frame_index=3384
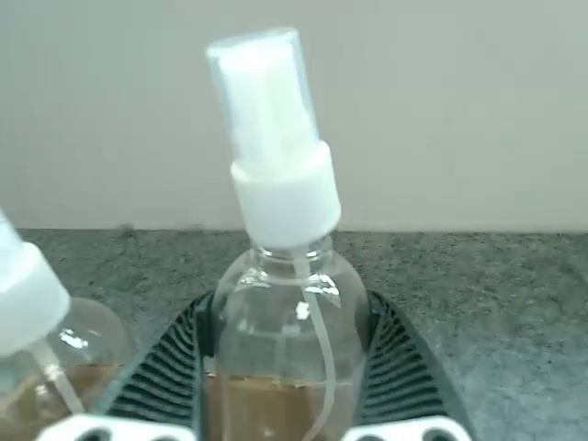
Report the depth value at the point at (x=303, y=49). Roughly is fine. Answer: 0.24 metres
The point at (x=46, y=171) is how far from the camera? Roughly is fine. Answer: 0.33 metres
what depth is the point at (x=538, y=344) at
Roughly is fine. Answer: 0.20 metres
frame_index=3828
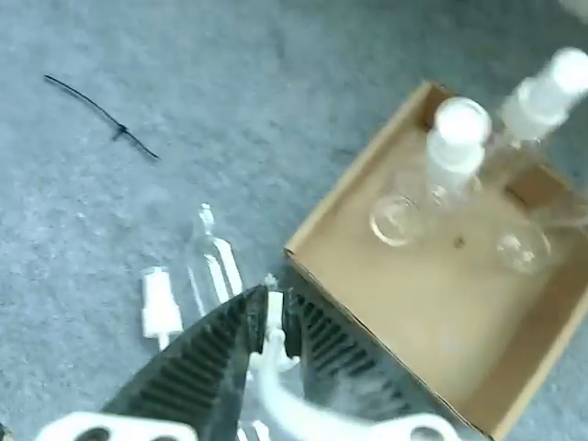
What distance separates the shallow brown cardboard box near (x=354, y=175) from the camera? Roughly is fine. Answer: 0.25 metres
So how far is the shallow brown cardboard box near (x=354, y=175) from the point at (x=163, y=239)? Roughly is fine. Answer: 0.14 metres
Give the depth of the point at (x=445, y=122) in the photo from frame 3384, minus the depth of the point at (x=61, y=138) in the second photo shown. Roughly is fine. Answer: -0.05 metres
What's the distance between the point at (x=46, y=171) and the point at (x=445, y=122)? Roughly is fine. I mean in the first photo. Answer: 0.30 metres
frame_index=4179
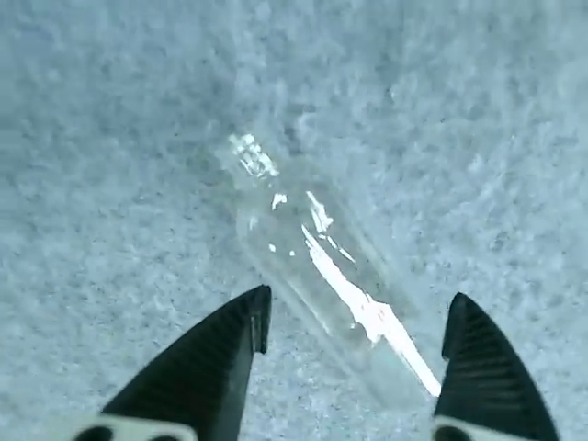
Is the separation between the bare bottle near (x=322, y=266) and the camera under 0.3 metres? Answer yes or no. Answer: yes
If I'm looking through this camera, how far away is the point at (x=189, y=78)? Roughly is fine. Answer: 0.13 metres
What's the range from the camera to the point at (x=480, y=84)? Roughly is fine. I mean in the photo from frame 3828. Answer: 0.32 metres
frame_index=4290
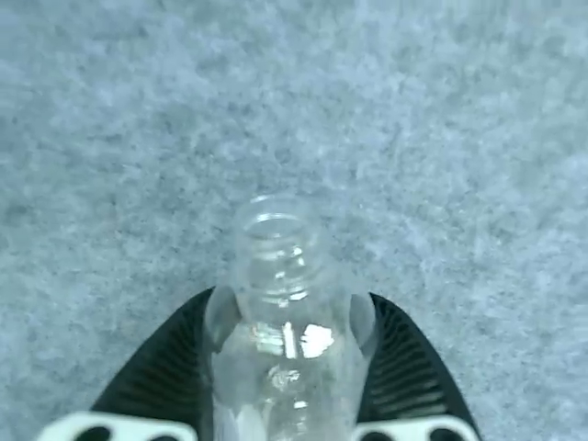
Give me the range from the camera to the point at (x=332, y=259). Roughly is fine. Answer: 0.12 metres
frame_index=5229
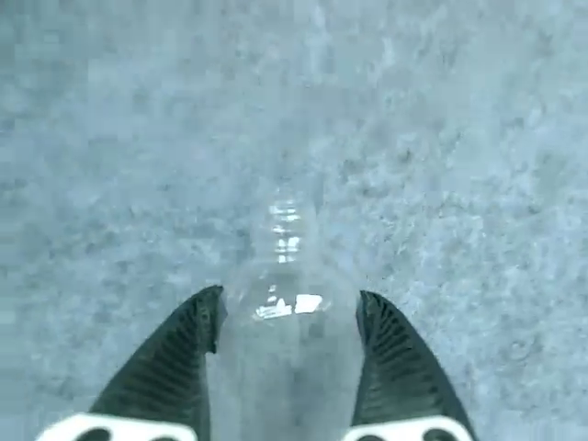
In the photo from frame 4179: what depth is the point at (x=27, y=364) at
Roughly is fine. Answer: 0.18 metres
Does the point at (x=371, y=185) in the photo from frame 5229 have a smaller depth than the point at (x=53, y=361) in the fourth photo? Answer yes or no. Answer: yes
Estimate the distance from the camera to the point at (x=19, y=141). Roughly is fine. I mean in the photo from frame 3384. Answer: 0.32 metres
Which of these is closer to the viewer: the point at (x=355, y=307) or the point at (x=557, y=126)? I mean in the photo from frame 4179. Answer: the point at (x=557, y=126)
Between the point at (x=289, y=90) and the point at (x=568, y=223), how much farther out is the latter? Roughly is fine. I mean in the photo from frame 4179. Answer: 0.03 metres
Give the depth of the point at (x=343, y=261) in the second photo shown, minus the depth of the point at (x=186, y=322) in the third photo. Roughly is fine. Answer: 0.10 metres
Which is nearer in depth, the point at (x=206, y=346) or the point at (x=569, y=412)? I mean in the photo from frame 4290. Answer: the point at (x=206, y=346)
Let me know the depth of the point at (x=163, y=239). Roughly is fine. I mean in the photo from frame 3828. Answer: 0.28 metres
